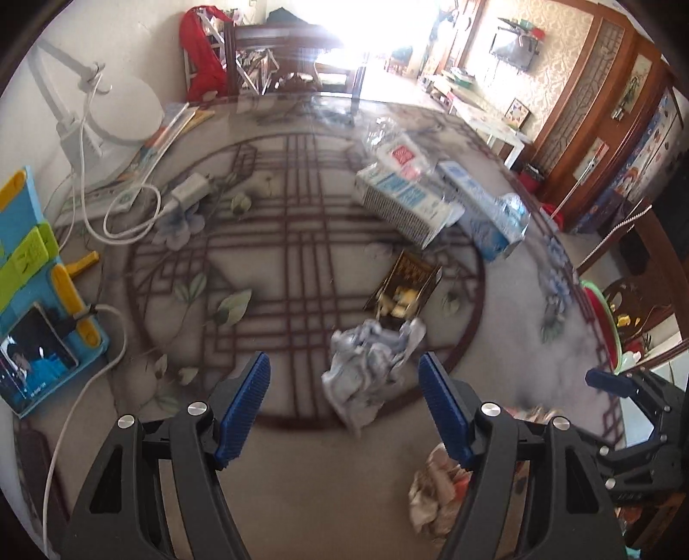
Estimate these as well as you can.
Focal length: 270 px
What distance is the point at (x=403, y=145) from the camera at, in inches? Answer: Depth: 11.2 inches.
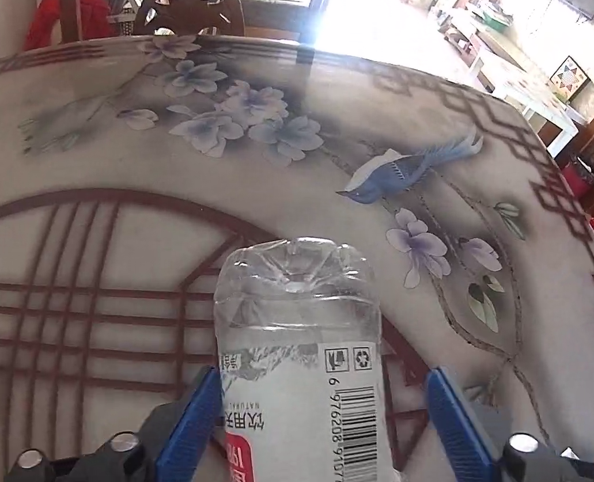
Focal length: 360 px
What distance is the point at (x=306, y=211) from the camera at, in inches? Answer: Depth: 8.1 inches.
